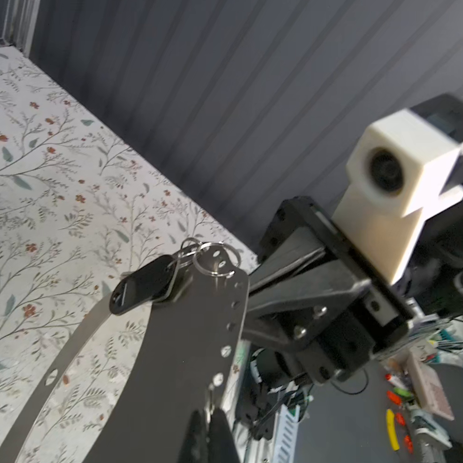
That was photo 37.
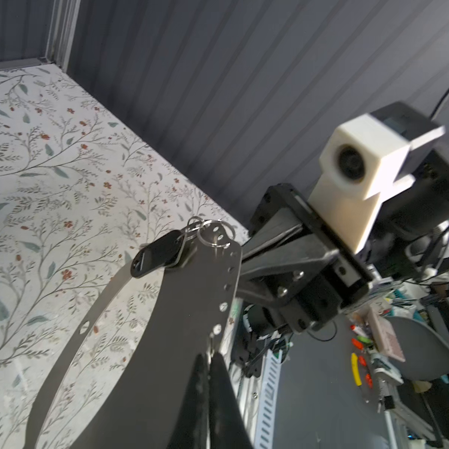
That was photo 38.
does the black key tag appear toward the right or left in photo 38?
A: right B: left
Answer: B
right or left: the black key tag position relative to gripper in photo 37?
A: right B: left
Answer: B
